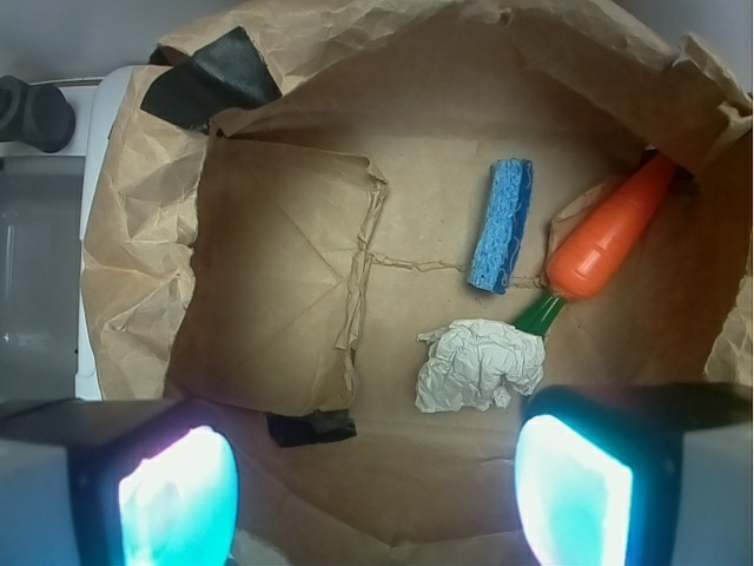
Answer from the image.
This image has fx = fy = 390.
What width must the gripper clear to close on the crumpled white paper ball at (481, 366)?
Around 5.7 cm
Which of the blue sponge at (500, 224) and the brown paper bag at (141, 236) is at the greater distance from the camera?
The blue sponge
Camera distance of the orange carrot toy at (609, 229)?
Around 18.7 cm
